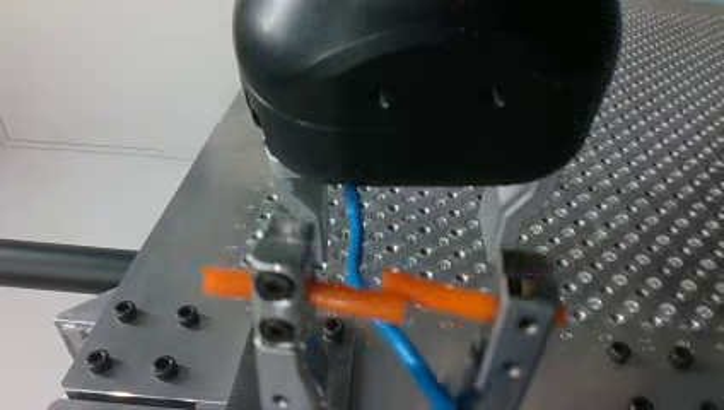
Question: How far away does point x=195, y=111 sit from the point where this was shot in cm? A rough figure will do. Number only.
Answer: 147

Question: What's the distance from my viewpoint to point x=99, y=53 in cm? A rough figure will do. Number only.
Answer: 137

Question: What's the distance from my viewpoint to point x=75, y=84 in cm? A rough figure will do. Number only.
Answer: 143

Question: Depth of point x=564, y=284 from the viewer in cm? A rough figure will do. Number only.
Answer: 30

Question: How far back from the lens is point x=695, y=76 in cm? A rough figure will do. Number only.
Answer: 54

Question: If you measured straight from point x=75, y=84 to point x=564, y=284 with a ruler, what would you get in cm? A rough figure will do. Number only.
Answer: 151

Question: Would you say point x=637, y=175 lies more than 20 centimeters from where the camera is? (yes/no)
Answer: yes

